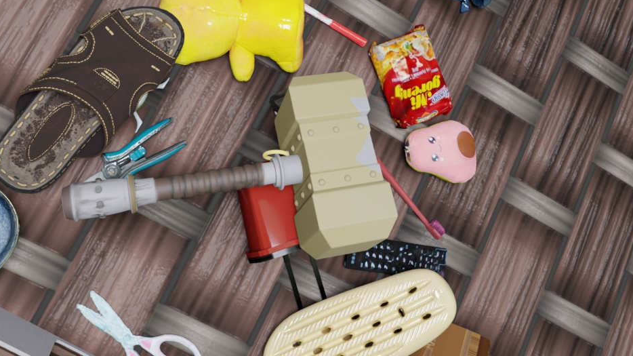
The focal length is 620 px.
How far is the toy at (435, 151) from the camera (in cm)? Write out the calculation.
Opposite edges: (403, 150), (476, 150)
True size across the line of sight: about 10.1 cm
Apparent size = 476 - 403 = 73 px
Depth = focal length * true size / apparent size = 620 * 10.1 / 73 = 85.8 cm
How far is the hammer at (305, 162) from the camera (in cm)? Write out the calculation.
Opposite edges: (64, 217), (369, 136)
True size across the line of sight: about 33.7 cm
Apparent size = sqrt((369 - 64)^2 + (217 - 136)^2) = 316 px
Depth = focal length * true size / apparent size = 620 * 33.7 / 316 = 66.1 cm
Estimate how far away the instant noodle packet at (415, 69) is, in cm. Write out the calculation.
Opposite edges: (395, 38), (426, 121)
True size across the line of sight: about 12.5 cm
Apparent size = sqrt((426 - 395)^2 + (121 - 38)^2) = 89 px
Depth = focal length * true size / apparent size = 620 * 12.5 / 89 = 87.1 cm
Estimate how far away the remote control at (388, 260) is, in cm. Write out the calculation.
Opposite edges: (344, 256), (444, 270)
True size across the line of sight: about 13.9 cm
Apparent size = sqrt((444 - 344)^2 + (270 - 256)^2) = 101 px
Depth = focal length * true size / apparent size = 620 * 13.9 / 101 = 85.3 cm
